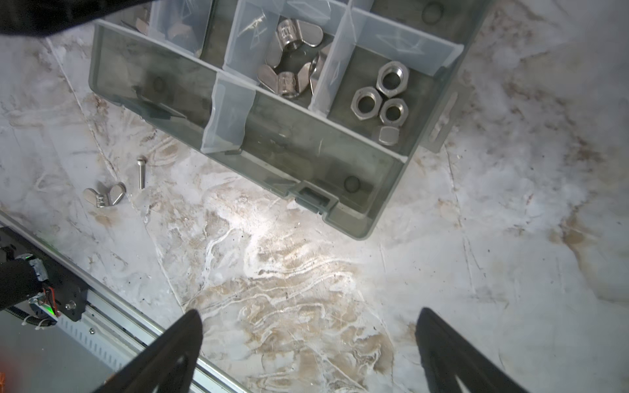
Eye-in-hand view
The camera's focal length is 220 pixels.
Measured from the camera, the loose wing nut at 105,196 is 28.9 centimeters away.
Measured from the camera, the point at 88,183 is 31.0 centimeters away.
Measured from the camera, the point at 226,244 is 26.4 centimeters away.
Measured from the camera, the point at 240,16 is 15.7 centimeters away.
Measured from the camera, the point at 259,230 is 24.9 centimeters away.
Measured from the camera, the point at 300,364 is 26.3 centimeters away.
The direct distance between the point at 88,183 and the point at 126,326 works out to 21.0 centimeters.
The distance from the camera to the point at 390,269 comes out to 21.6 centimeters.
